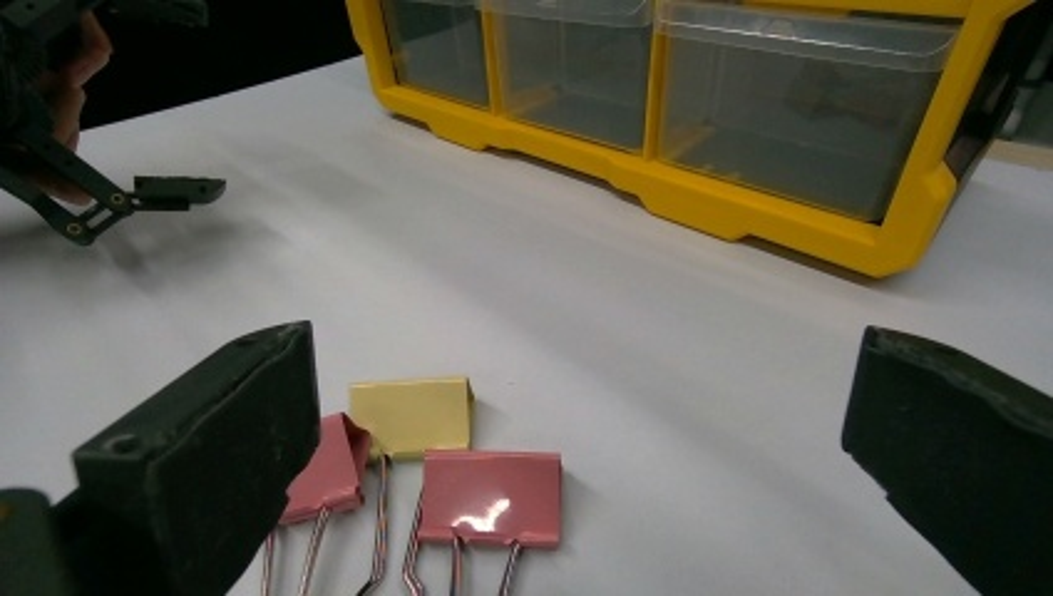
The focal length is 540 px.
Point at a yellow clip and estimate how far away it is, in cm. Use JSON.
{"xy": [413, 415], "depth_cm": 18.4}
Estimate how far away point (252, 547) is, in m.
0.070
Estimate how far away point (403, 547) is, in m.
0.161
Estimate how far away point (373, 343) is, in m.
0.232
